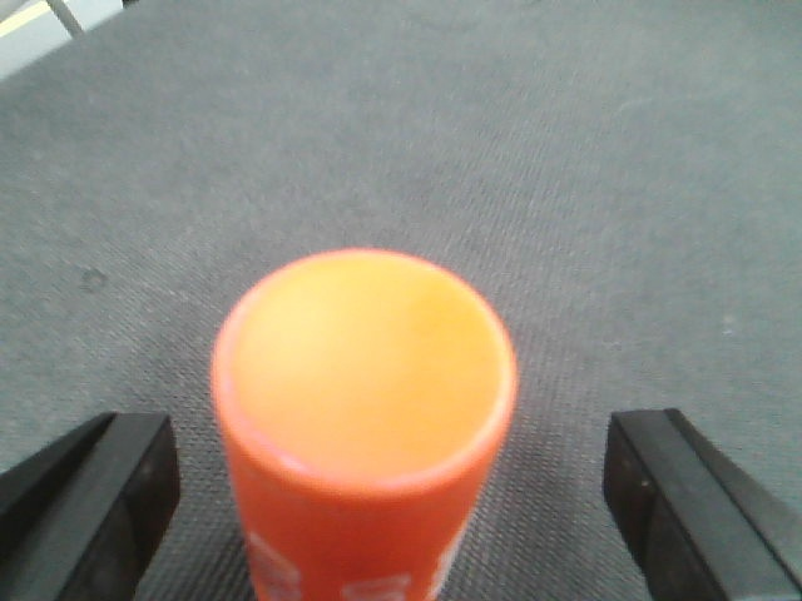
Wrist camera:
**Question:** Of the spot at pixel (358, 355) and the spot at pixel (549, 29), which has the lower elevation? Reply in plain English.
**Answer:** Of the spot at pixel (358, 355) and the spot at pixel (549, 29), the spot at pixel (549, 29) is lower.

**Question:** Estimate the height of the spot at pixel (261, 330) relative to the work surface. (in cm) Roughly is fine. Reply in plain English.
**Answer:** The spot at pixel (261, 330) is 8 cm above the work surface.

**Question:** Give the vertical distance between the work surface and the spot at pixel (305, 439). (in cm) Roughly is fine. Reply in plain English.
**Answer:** The spot at pixel (305, 439) is 8 cm above the work surface.

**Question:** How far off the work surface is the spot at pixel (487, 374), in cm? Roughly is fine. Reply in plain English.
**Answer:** Relative to the work surface, the height of the spot at pixel (487, 374) is 8 cm.

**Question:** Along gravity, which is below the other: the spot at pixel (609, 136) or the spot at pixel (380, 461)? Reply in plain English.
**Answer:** The one that's lower is the spot at pixel (609, 136).

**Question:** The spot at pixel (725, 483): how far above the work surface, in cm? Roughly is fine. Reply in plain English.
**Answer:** Relative to the work surface, the height of the spot at pixel (725, 483) is 7 cm.

